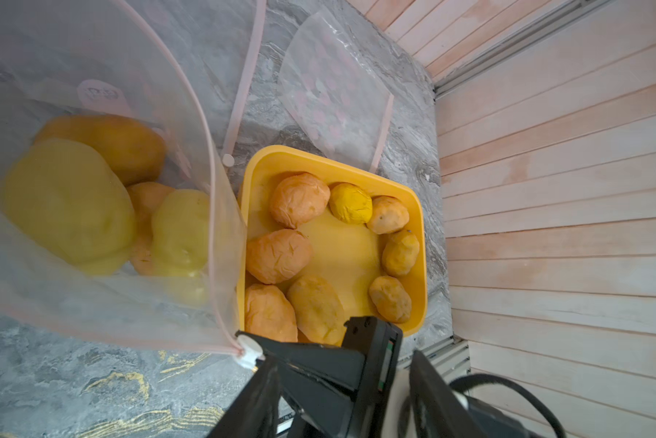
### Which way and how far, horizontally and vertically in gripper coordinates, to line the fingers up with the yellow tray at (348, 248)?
9 mm right, 143 mm down.

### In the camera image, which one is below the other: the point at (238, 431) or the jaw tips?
The point at (238, 431).

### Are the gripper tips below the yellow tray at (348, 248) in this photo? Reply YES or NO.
YES.

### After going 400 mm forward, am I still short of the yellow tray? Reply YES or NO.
NO.

